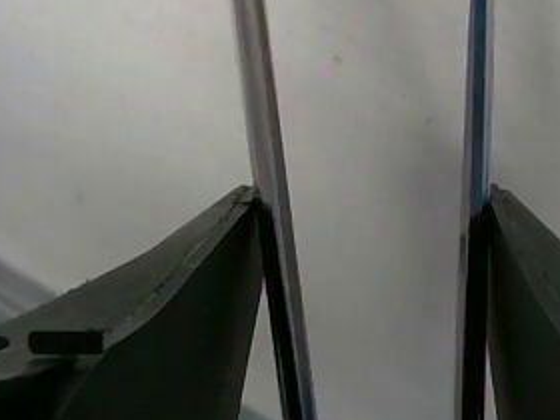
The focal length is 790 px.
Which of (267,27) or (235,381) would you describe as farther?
(267,27)

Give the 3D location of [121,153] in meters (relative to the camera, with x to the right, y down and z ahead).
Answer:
(-0.055, -0.021, 0.287)

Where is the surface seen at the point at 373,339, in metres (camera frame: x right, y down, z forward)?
(0.032, 0.043, 0.267)

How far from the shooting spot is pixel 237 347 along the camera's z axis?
132 mm

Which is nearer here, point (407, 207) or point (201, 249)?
point (201, 249)

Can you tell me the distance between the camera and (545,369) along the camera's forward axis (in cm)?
8.6

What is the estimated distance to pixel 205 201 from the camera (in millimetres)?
278

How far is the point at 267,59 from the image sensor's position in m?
0.246

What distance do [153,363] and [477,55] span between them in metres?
0.152

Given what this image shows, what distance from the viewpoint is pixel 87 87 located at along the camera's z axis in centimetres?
28.3

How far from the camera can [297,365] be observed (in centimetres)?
28.5

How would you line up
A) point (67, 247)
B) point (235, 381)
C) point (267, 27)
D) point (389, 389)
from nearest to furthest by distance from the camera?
1. point (235, 381)
2. point (267, 27)
3. point (389, 389)
4. point (67, 247)

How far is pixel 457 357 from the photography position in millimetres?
251

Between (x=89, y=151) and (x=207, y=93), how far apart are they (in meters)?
0.057

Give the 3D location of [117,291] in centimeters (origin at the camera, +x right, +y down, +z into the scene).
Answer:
(-1.9, 0.9, 10.0)

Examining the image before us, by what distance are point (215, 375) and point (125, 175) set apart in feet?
0.597

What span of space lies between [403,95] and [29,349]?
0.165 m

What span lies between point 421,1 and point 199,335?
140 millimetres

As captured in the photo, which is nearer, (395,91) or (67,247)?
(395,91)

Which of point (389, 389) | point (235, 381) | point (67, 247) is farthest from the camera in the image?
point (67, 247)

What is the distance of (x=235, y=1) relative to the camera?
0.244 meters

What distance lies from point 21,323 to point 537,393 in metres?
0.059

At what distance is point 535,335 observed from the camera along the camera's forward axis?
92mm
